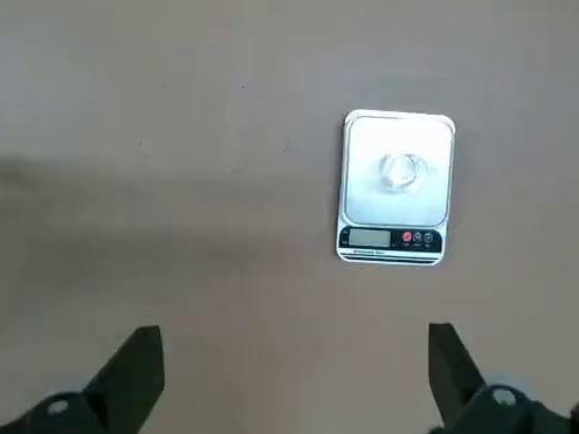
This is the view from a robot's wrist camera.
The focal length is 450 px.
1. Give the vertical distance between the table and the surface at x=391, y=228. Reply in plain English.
Measured up from the table, the surface at x=391, y=228 is at 2.3cm.
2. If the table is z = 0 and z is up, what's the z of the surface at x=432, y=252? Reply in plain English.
The surface at x=432, y=252 is 1.5cm above the table.
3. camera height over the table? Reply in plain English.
The camera is 61.1cm above the table.
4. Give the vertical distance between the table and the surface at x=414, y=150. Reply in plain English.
Measured up from the table, the surface at x=414, y=150 is at 3.0cm.
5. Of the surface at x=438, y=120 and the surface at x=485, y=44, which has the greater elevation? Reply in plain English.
Of the surface at x=438, y=120 and the surface at x=485, y=44, the surface at x=438, y=120 is higher.
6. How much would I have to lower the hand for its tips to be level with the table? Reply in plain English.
The fingertips are 45.9cm off the table.
